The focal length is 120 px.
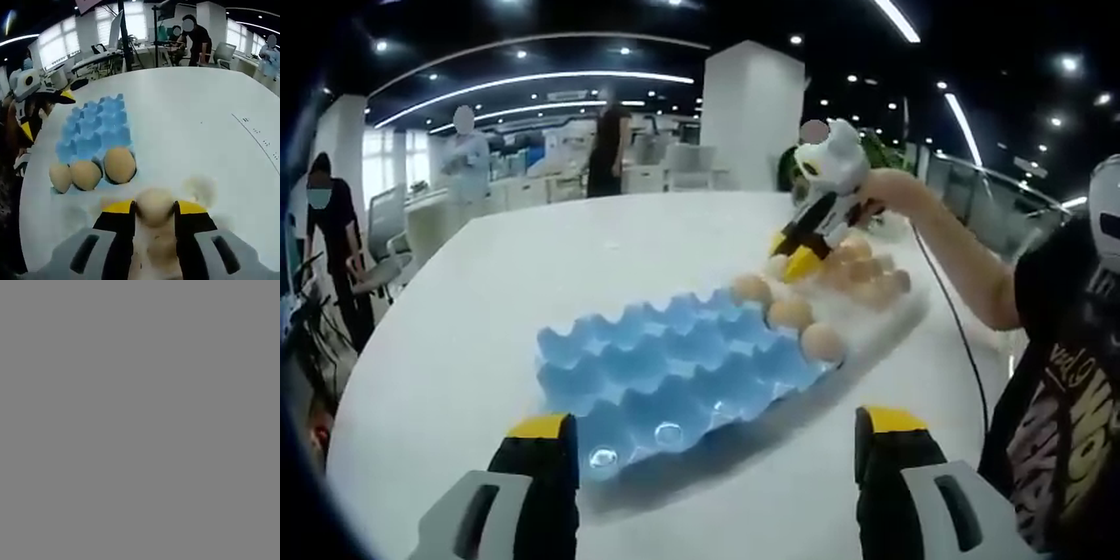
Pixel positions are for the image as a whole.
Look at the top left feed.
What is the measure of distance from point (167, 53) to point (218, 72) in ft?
5.23

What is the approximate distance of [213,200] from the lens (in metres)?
0.13

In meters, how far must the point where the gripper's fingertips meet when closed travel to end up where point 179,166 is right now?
0.07

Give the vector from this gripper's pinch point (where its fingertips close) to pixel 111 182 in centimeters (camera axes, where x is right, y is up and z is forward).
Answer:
(-6.3, 0.7, 2.2)

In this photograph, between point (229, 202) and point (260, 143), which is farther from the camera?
point (260, 143)

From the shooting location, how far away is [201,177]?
0.16 meters

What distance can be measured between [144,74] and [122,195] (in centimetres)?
50.6

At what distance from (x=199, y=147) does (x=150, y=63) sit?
200.6 centimetres

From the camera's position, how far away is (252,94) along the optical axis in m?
0.34

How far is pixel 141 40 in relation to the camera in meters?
2.84

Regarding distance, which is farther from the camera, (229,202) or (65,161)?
(65,161)

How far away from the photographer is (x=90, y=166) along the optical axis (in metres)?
0.15

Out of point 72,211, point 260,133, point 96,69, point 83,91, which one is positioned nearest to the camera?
point 72,211

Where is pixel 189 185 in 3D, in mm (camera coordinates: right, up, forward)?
(68, -64, 155)

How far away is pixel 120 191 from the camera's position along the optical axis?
131 mm

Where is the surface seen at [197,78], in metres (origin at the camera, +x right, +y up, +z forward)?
(0.232, 0.259, 0.424)

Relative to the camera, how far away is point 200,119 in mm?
248

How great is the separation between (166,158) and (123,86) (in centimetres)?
33.3

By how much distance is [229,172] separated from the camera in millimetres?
154

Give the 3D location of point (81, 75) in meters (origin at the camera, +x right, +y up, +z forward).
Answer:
(-1.865, 1.960, 3.144)

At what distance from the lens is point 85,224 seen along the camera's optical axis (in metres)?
0.11

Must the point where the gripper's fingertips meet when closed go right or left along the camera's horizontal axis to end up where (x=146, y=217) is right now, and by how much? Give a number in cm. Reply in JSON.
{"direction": "left", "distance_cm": 2.2}

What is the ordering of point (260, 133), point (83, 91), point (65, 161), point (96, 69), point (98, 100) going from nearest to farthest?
point (65, 161), point (260, 133), point (98, 100), point (83, 91), point (96, 69)

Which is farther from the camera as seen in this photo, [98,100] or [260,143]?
[98,100]

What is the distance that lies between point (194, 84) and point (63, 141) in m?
0.43

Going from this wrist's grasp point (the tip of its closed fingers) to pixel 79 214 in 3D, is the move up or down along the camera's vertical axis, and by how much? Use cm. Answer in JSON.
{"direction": "down", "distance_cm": 2.9}

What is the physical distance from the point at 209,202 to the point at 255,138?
20.2 centimetres
